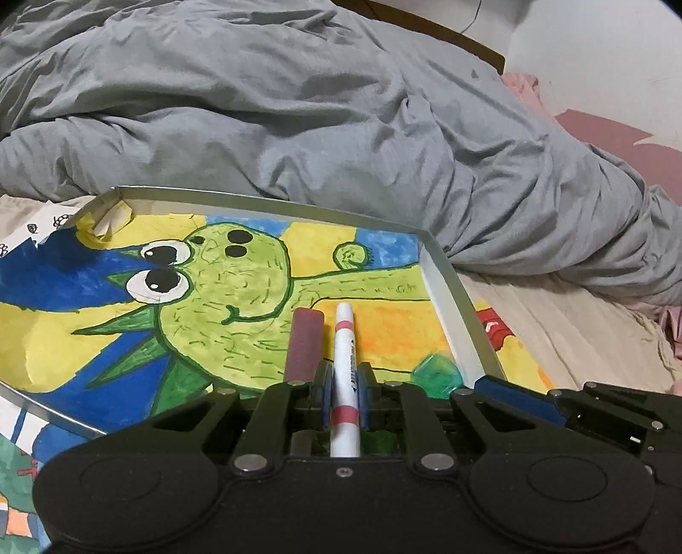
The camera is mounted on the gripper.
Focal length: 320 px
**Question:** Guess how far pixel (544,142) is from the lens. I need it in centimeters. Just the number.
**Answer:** 32.9

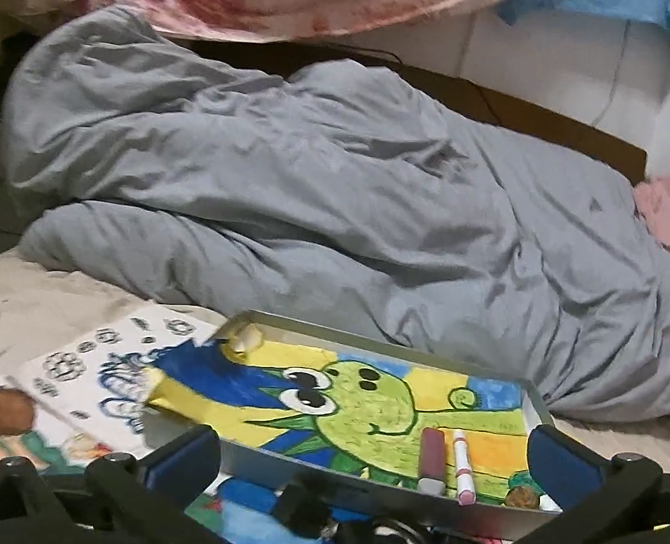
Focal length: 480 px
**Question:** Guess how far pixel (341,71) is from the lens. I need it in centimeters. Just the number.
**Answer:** 83.0

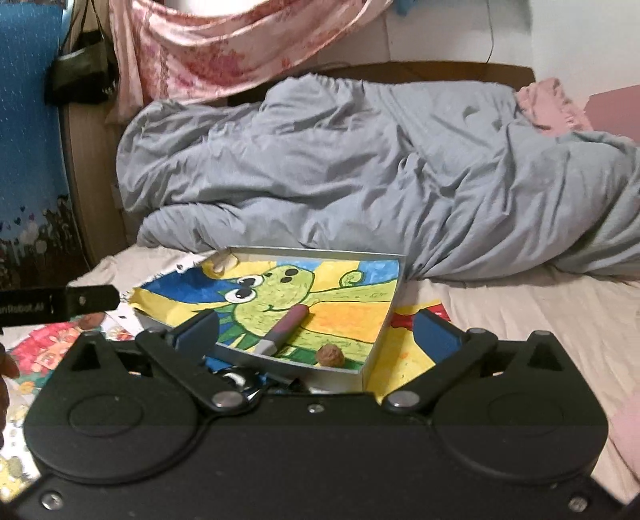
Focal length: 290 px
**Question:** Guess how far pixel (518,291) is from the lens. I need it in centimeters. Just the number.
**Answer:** 35.8

